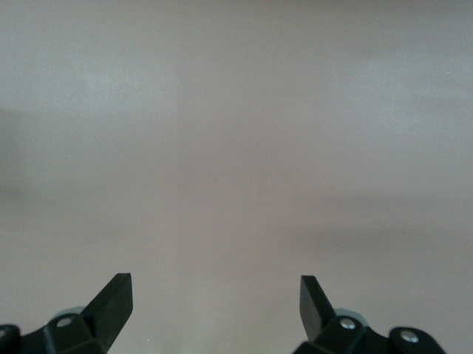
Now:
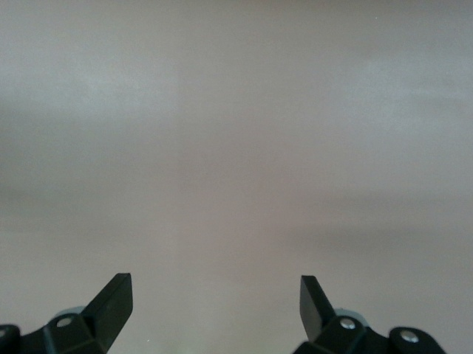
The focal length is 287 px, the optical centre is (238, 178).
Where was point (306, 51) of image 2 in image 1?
[306, 51]
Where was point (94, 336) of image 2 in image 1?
on the gripper
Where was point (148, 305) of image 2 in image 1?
[148, 305]
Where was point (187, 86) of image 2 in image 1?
[187, 86]
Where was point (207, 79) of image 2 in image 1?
[207, 78]
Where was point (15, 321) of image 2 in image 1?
[14, 322]
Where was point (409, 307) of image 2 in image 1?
[409, 307]
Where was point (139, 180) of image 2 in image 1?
[139, 180]
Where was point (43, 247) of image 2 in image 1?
[43, 247]
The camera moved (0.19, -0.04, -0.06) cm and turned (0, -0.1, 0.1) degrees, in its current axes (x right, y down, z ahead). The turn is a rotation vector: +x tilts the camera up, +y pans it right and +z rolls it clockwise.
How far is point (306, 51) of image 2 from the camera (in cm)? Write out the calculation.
Same point in image 1: (306, 51)
Lens distortion: small
Without the rotation = (306, 51) rotated by (0, 0.1, -0.1) degrees = (306, 51)
Shift in x = 306 - 306 = 0 px, too small to triangulate
Estimated depth ≈ 53.2 cm
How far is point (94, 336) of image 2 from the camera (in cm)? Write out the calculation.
Same point in image 1: it moves with the camera, so can't triangulate
Estimated depth ≈ 11.4 cm
